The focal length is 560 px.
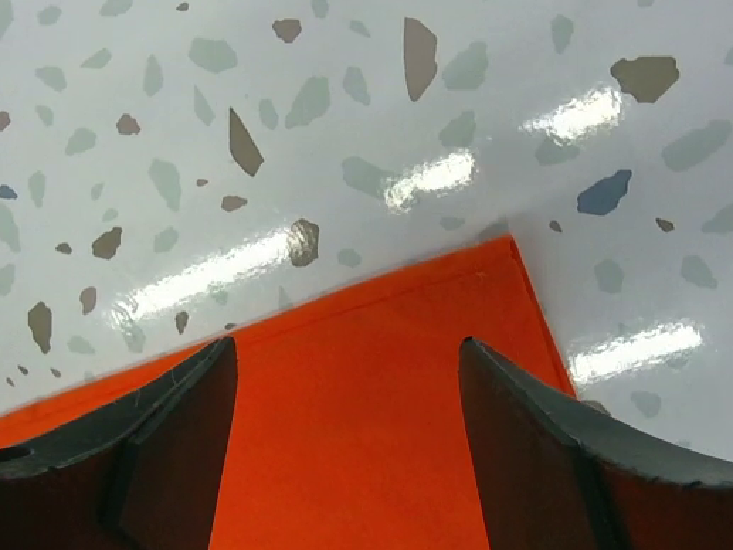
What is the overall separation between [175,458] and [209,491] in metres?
0.026

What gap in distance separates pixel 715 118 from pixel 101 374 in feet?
0.869

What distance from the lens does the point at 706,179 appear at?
0.183 metres

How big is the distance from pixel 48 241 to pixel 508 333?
0.671 feet

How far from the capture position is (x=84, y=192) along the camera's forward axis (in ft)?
0.786

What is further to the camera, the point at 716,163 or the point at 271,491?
the point at 271,491

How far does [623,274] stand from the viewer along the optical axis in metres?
0.194

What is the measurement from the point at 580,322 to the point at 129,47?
0.205 metres

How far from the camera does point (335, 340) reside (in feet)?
0.729

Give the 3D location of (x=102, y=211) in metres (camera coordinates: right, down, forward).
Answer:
(-0.115, -0.027, 0.239)

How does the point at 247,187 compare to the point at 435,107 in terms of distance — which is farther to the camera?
the point at 247,187

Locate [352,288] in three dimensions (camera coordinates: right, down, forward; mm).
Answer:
(-6, 5, 218)

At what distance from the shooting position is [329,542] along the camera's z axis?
0.237 m

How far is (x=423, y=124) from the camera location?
0.660 feet

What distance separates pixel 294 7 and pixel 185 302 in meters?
0.126

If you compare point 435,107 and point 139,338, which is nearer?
point 435,107

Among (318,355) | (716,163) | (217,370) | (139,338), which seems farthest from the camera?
(139,338)

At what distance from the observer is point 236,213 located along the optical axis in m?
0.224

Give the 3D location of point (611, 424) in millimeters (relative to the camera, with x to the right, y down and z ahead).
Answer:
(40, 24, 90)

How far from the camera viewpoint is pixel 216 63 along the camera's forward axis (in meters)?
0.215

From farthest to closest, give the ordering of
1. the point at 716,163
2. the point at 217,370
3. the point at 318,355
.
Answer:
the point at 318,355, the point at 716,163, the point at 217,370

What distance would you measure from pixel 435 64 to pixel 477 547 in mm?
186

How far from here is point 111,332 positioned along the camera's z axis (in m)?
0.250
